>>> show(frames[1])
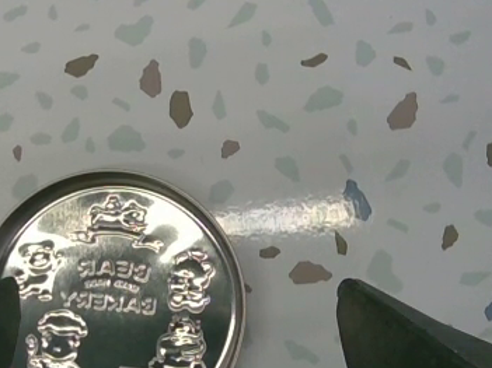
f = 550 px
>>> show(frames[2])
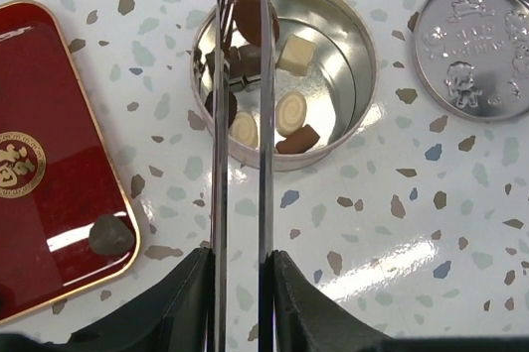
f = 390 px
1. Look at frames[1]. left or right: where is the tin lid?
Left
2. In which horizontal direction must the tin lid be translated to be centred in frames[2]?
Left
